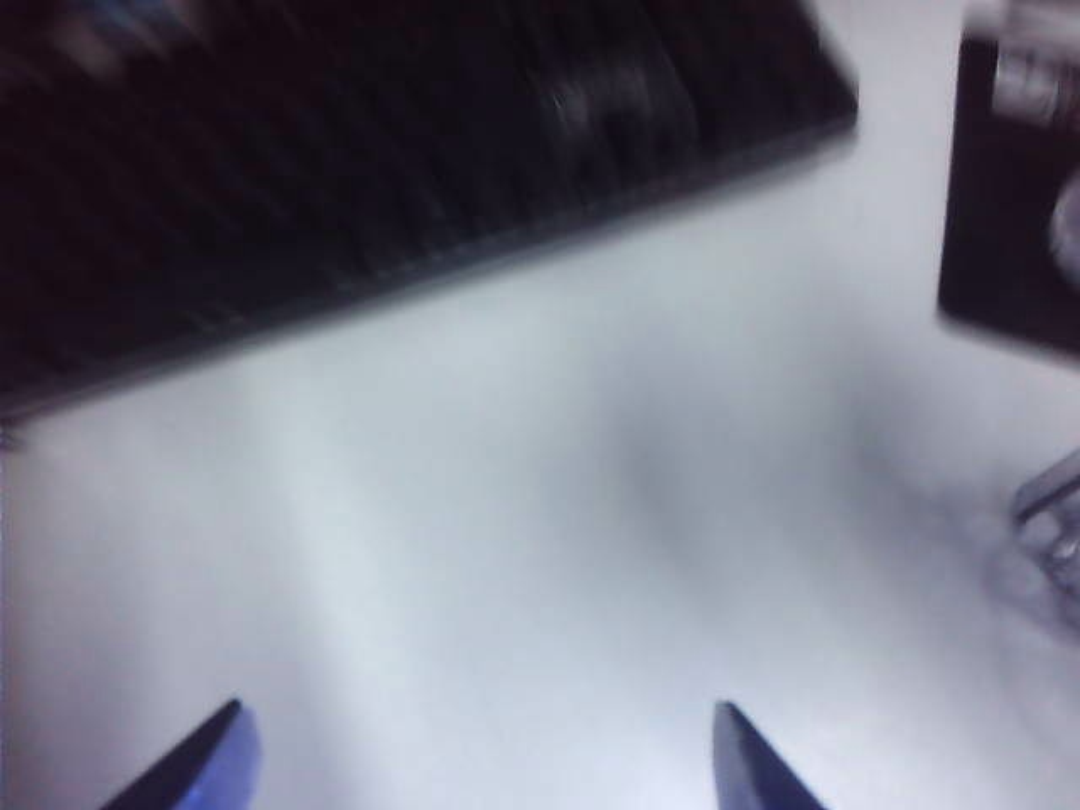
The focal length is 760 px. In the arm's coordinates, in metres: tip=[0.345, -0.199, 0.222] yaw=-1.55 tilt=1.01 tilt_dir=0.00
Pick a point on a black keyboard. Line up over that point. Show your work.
Black keyboard: at (328, 156)
Going straight down, the gripper lands at: (506, 789)
Gap right in the picture ≈ -0.080 m
Gap up in the picture ≈ 0.222 m
Picture right, in the arm's axes = (cos(yaw), sin(yaw)) = (cos(-1.55), sin(-1.55)) = (0.021, -1.000)
Picture up, in the arm's axes = (-sin(yaw), cos(yaw)) = (1.000, 0.021)
Move = gap right × picture right + gap up × picture up = -0.080 × (0.021, -1.000) + 0.222 × (1.000, 0.021) = (0.220, 0.085) m
Goal = tip + move = (0.345, -0.199) + (0.220, 0.085) = (0.565, -0.114) m
Length of the move = √(0.220² + 0.085²) = 0.236 m
Already lined up (within 0.02 m)? 0.236 ≥ 0.02, so no
